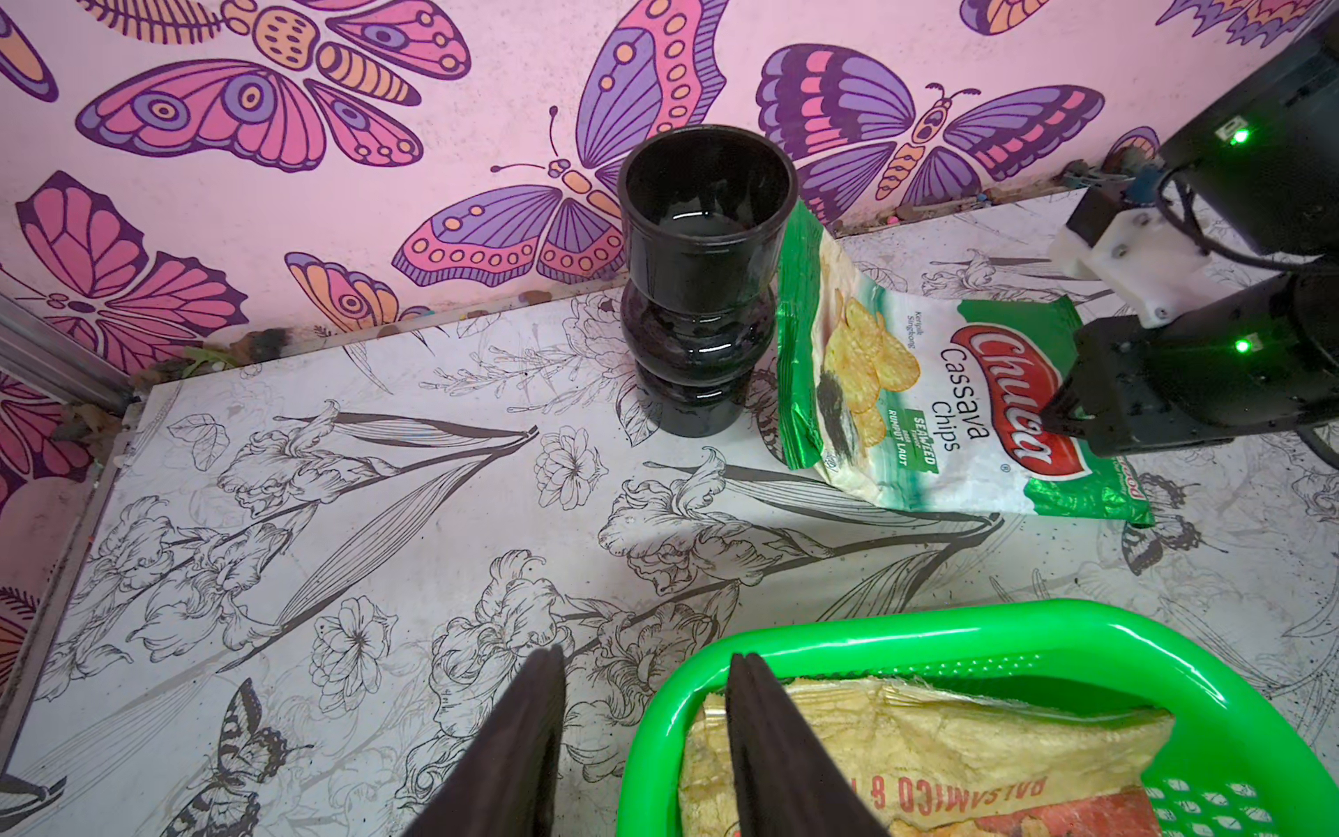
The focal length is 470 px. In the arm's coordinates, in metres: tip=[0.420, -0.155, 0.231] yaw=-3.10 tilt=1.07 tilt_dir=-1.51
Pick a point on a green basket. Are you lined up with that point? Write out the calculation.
Green basket: at (1146, 667)
Going straight down, the gripper lands at: (659, 714)
Gap right in the image ≈ 0.205 m
Gap up in the image ≈ 0.015 m
Image right, in the arm's axes = (cos(yaw), sin(yaw)) = (cos(-3.10), sin(-3.10)) = (-0.999, -0.042)
Image up, in the arm's axes = (-sin(yaw), cos(yaw)) = (0.042, -0.999)
Move = gap right × image right + gap up × image up = 0.205 × (-0.999, -0.042) + 0.015 × (0.042, -0.999) = (-0.204, -0.024) m
New position = tip + move = (0.420, -0.155) + (-0.204, -0.024) = (0.216, -0.179) m
Distance to move = √((-0.204)² + (-0.024)²) = 0.205 m
Lined up (within 0.02 m)? 0.205 ≥ 0.02, so no
